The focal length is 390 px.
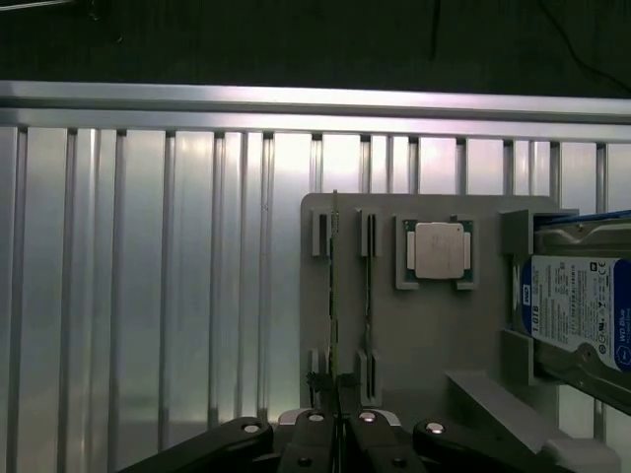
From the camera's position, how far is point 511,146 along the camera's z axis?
32.6 centimetres

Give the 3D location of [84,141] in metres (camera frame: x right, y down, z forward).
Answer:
(-0.187, -0.081, 0.312)

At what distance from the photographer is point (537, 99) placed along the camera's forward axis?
322 mm

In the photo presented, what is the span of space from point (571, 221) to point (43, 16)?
4.895 feet

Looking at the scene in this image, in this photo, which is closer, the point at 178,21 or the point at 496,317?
the point at 496,317

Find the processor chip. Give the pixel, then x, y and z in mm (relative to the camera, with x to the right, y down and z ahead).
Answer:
(440, 249), at (96, 7, 296)

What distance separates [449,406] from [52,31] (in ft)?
4.753

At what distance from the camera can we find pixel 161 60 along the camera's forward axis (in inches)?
45.57

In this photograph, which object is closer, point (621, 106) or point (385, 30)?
point (621, 106)

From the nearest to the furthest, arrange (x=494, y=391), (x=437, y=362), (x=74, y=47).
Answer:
(x=494, y=391) < (x=437, y=362) < (x=74, y=47)

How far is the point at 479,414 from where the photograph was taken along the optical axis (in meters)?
0.254

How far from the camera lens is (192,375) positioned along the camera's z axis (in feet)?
1.020

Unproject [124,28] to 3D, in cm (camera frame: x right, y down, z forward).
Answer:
(-57.4, -64.4, 116.0)

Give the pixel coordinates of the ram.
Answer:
(334, 296)

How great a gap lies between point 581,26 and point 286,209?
142.2cm

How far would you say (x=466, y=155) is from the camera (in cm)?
32.1

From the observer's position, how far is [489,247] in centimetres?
31.1

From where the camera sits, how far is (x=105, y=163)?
313mm

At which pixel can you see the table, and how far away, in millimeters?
(148, 275), 311 millimeters

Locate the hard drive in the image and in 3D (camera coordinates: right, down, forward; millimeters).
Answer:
(577, 309), at (159, 42, 233)

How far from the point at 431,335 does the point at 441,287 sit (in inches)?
1.54

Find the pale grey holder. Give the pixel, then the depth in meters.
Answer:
(413, 344), 0.308 meters
